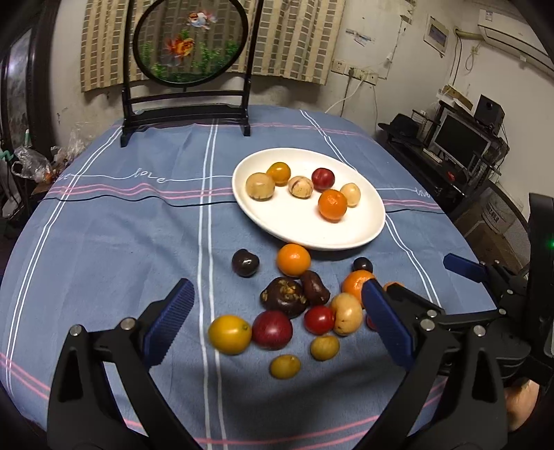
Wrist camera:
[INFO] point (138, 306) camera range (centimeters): 17.7
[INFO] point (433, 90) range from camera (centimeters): 109.0
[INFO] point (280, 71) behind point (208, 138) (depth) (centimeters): 44.9
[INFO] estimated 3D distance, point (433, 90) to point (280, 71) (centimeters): 124.5
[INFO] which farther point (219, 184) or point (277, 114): point (277, 114)
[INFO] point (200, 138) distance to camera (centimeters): 46.6
